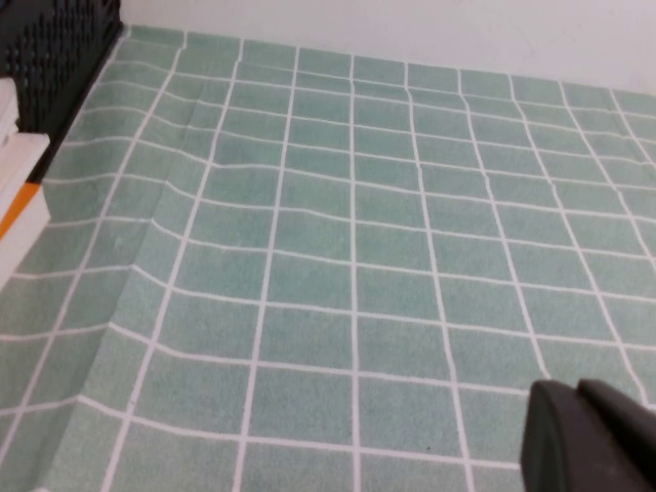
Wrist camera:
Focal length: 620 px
Prompt: Hey, which is nearer the camera, pixel (24, 444) or pixel (229, 176)?
A. pixel (24, 444)
B. pixel (229, 176)
Response: A.

Prompt: Pixel (474, 255) and pixel (162, 65): which of them is farther from the lens?
A. pixel (474, 255)
B. pixel (162, 65)
Response: B.

Prompt: Is distance camera to pixel (451, 242) smaller than 600 millimetres?
A. No
B. Yes
Response: B.

Prompt: What is the distance between the camera and pixel (120, 427)?
A. 126 millimetres
B. 937 millimetres
C. 480 millimetres
D. 246 millimetres
Response: D.

Prompt: Depth estimate for pixel (328, 252), please.
A. 352 millimetres
B. 195 millimetres
Response: A.

Prompt: Give an estimate of the distance between pixel (474, 255) and pixel (328, 252).
A. 148 millimetres
B. 89 millimetres
C. 246 millimetres
Response: B.

Prompt: Tell me the distance between pixel (229, 176) and pixel (120, 427).
A. 113 millimetres
B. 513 millimetres
C. 310 millimetres
D. 187 millimetres
Response: D.

Prompt: What's the straight distance from pixel (451, 242) over to pixel (24, 444)?
A. 524 millimetres
B. 251 millimetres
Response: B.

